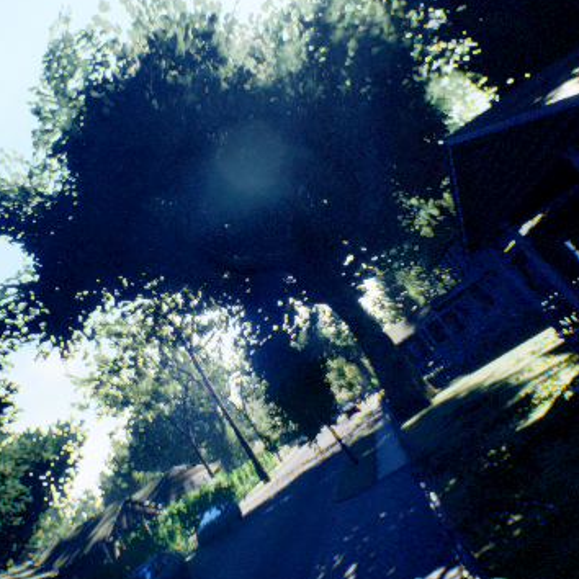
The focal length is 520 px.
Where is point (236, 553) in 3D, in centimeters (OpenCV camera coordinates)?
(-236, 1103, 2249)

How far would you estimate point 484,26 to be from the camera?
2118 centimetres

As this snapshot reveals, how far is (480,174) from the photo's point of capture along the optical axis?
47.1ft

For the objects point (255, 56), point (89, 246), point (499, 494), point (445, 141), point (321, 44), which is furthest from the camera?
point (89, 246)

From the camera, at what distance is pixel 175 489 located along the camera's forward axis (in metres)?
62.8

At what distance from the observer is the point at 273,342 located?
83.5 feet

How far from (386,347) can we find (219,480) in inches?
1027

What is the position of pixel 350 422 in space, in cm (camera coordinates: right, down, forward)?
(645, 1467, 6051)

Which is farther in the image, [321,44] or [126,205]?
[126,205]

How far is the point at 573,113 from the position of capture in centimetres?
946

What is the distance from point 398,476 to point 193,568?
14486mm

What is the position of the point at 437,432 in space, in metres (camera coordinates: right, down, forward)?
(5.43, 5.32, 20.88)

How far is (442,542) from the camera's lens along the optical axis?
989 centimetres

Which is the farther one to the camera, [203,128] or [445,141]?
[203,128]

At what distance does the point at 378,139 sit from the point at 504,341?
1567 centimetres

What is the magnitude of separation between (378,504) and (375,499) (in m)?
0.83

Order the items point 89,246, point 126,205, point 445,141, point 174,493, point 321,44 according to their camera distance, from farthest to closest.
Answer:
point 174,493
point 89,246
point 126,205
point 321,44
point 445,141

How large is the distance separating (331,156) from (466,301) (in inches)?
1101

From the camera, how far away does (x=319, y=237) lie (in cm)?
3155

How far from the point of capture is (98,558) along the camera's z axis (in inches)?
1813

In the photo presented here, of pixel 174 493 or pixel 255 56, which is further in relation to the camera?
pixel 174 493

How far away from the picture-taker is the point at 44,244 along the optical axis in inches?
1223

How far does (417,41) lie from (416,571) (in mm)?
23368
